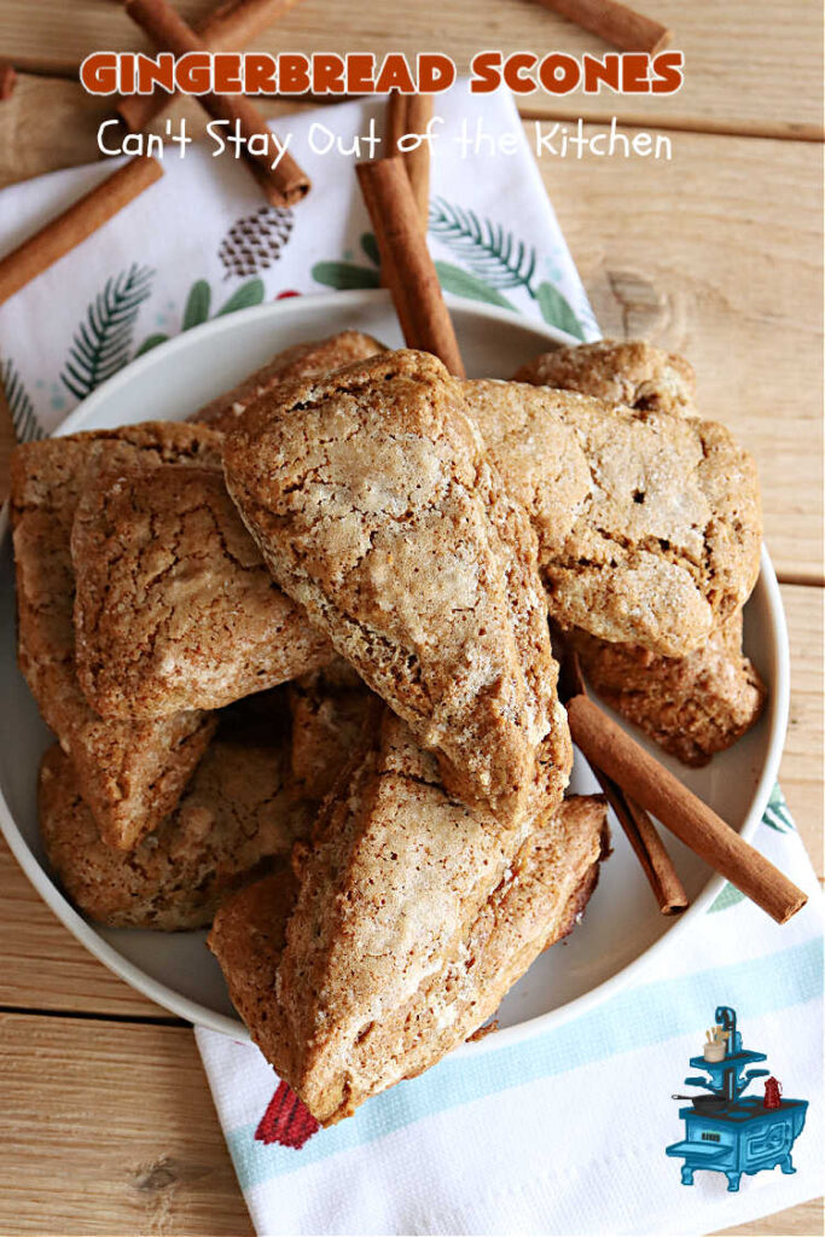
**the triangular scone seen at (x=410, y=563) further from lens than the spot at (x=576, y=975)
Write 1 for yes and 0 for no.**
0

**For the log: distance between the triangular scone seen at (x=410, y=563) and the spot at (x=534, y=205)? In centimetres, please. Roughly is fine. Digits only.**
17

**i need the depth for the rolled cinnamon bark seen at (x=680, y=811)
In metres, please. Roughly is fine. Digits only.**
0.44

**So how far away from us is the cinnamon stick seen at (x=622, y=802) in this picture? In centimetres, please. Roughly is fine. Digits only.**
45

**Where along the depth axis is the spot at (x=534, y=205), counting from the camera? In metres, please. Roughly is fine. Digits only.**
0.51

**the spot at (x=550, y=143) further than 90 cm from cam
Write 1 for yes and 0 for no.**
0

